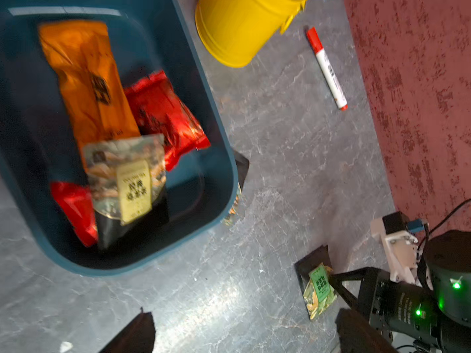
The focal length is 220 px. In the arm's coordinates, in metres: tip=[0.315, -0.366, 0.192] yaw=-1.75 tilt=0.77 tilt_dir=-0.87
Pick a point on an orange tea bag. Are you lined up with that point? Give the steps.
Orange tea bag: pixel (75, 42)
Going straight down, the gripper lands at: (160, 259)
Gap right in the image ≈ -0.083 m
Gap up in the image ≈ 0.188 m
Image right, in the arm's axes = (cos(yaw), sin(yaw)) = (cos(-1.75), sin(-1.75)) = (-0.178, -0.984)
Image up, in the arm's axes = (-sin(yaw), cos(yaw)) = (0.984, -0.178)
Move = gap right × image right + gap up × image up = -0.083 × (-0.178, -0.984) + 0.188 × (0.984, -0.178) = (0.200, 0.048) m
Goal = tip + move = (0.315, -0.366) + (0.200, 0.048) = (0.515, -0.318) m
Length of the move = √(0.200² + 0.048²) = 0.206 m
Lined up (within 0.02 m)? 0.206 ≥ 0.02, so no
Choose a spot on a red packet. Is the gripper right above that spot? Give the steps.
Red packet: pixel (161, 113)
Going straight down, the gripper lands at: (160, 259)
Gap right in the image ≈ -0.012 m
Gap up in the image ≈ 0.138 m
Image right, in the arm's axes = (cos(yaw), sin(yaw)) = (cos(-1.75), sin(-1.75)) = (-0.178, -0.984)
Image up, in the arm's axes = (-sin(yaw), cos(yaw)) = (0.984, -0.178)
Move = gap right × image right + gap up × image up = -0.012 × (-0.178, -0.984) + 0.138 × (0.984, -0.178) = (0.138, -0.013) m
Goal = tip + move = (0.315, -0.366) + (0.138, -0.013) = (0.453, -0.379) m
Length of the move = √(0.138² + (-0.013)²) = 0.139 m
Lined up (within 0.02 m)? 0.139 ≥ 0.02, so no
